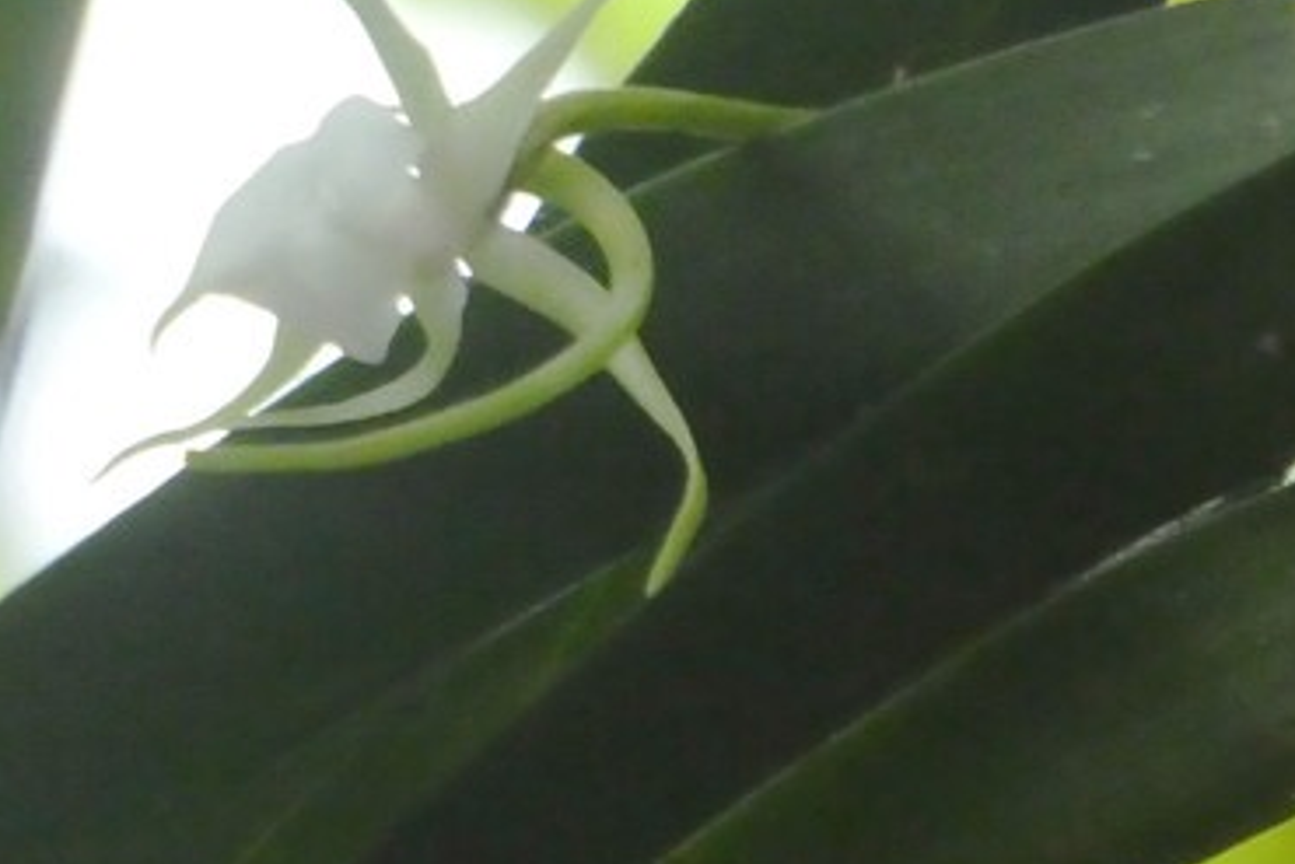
the spot at (1132, 404) depth from viewpoint:
302 millimetres
distance camera to the green leaf @ (1160, 435):
303 millimetres
lens-to-orchid flower petal @ (239, 400) distance:
295 millimetres
the white orchid flower @ (442, 239) / the spot at (1065, 648) distance:
55 millimetres
the white orchid flower @ (442, 239) depth (from camera):
288 millimetres
